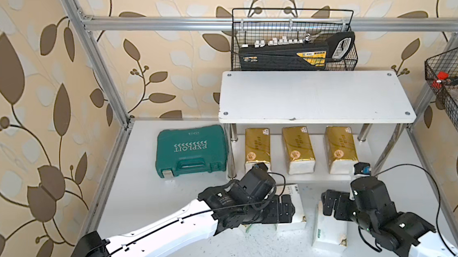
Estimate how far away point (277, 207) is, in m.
0.694
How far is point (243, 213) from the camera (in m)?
0.575
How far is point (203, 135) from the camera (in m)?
1.116
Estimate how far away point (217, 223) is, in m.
0.539
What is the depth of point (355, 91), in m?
0.821
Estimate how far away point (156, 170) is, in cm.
103.2
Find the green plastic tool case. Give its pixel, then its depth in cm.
(181, 151), 106.6 cm
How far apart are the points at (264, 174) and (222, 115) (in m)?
0.226
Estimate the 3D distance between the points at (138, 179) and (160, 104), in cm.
32.6
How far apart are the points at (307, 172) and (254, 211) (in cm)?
39.1
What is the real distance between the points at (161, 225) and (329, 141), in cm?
67.1
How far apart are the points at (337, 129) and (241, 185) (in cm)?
53.4
